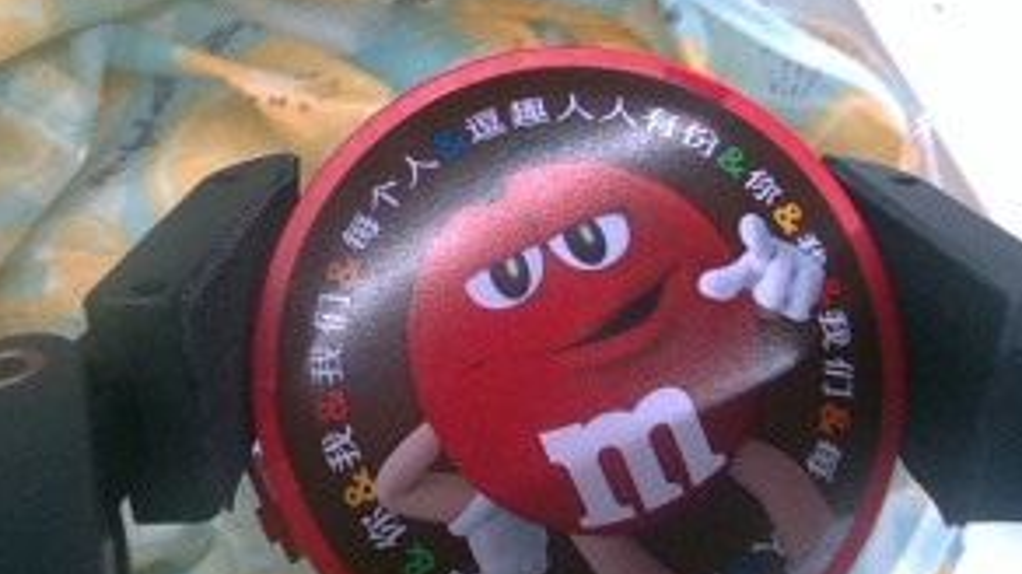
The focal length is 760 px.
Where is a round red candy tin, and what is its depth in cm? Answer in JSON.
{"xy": [579, 355], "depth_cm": 8.2}
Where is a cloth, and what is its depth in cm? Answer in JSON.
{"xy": [103, 1], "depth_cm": 16.1}
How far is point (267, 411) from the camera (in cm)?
8.1
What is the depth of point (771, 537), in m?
0.081
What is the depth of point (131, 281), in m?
0.074
